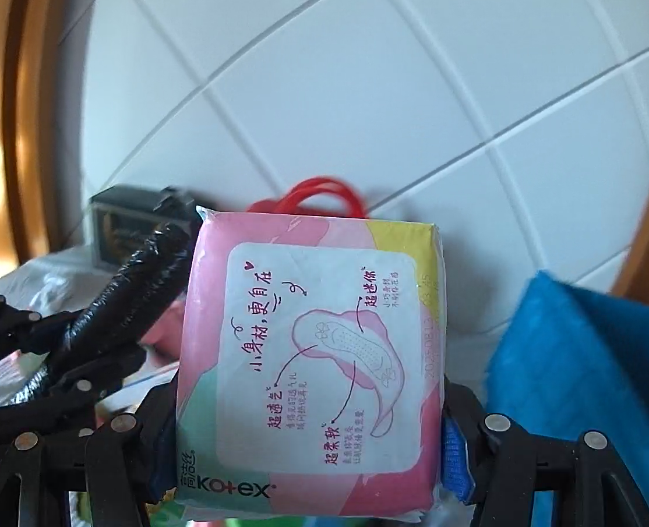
- nearest pick (the spot at [546, 357], the spot at [277, 347]): The spot at [277, 347]
- depth reading for the spot at [189, 81]: 64 centimetres
- pink pad packet position in the image: [313, 365]
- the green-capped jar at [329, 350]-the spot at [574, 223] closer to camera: Not in this picture
